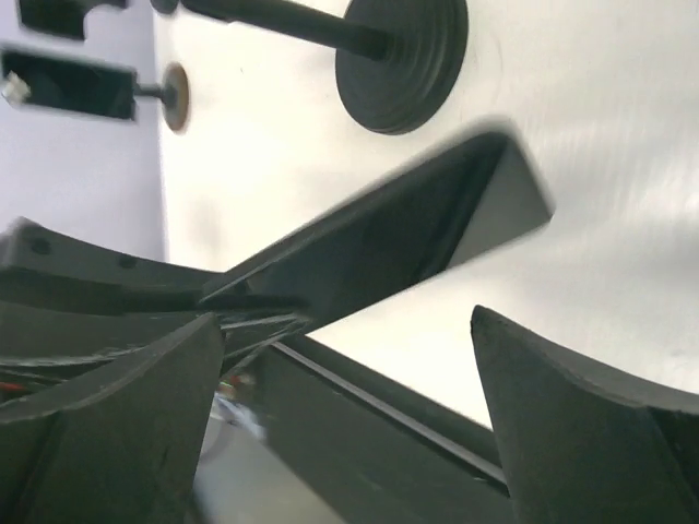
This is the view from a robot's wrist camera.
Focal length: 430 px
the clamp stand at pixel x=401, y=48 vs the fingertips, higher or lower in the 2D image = higher
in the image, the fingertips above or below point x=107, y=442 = above
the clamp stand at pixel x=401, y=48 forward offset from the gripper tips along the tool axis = 20.4 cm
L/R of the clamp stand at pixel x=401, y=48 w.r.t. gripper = right
